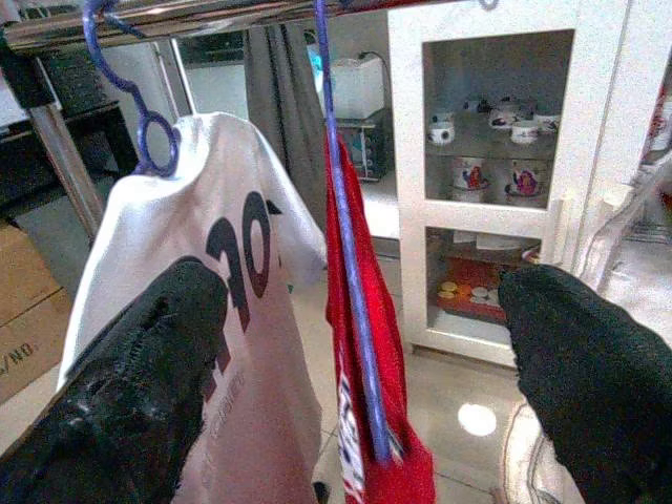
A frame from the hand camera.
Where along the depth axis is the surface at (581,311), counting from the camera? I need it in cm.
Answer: 7.9cm.
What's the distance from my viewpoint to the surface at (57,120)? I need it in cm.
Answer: 35.5cm.
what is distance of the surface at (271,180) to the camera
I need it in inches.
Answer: 16.6in.
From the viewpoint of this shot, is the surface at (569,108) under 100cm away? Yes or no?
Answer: Yes.
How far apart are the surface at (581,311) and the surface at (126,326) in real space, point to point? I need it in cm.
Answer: 8.1cm.
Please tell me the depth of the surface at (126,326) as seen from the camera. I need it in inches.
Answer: 2.8in.
